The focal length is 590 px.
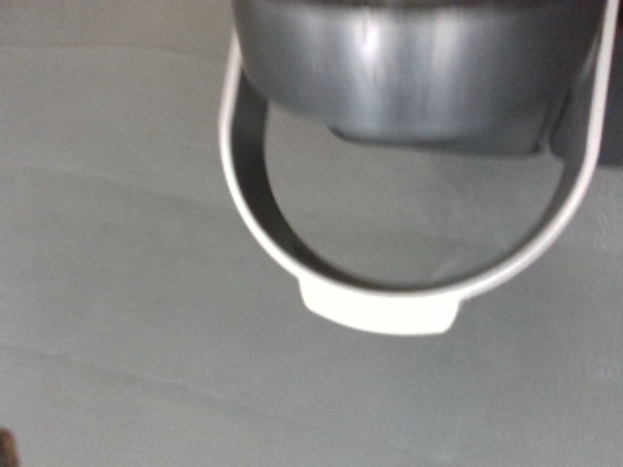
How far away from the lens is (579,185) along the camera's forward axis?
0.181 meters

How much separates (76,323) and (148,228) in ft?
0.285

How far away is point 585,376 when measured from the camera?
0.370 meters

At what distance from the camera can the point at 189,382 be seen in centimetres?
41.6

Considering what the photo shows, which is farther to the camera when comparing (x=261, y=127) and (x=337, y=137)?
(x=337, y=137)

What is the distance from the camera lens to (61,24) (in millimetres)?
563

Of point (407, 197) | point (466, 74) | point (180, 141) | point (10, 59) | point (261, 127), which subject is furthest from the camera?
point (10, 59)

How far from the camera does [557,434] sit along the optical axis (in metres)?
0.361

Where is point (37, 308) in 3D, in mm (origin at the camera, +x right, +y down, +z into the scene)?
(-213, 57, 450)

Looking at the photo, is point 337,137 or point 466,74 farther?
point 337,137

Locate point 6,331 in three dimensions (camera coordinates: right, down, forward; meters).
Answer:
(-0.235, 0.074, 0.447)

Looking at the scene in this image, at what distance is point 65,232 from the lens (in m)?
0.471

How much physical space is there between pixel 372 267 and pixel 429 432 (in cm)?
11.5

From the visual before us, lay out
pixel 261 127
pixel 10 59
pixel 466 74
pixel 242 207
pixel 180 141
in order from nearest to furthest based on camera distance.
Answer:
pixel 466 74 → pixel 242 207 → pixel 261 127 → pixel 180 141 → pixel 10 59

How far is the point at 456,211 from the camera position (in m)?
0.422

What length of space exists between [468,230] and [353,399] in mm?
140

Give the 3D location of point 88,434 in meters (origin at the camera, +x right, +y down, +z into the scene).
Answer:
(-0.160, 0.139, 0.413)

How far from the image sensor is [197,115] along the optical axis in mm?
493

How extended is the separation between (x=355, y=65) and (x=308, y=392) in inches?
11.75

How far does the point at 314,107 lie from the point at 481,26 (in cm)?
4.5

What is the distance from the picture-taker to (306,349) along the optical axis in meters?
0.411

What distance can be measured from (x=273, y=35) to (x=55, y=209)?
38.9cm

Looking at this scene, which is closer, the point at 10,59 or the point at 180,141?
the point at 180,141
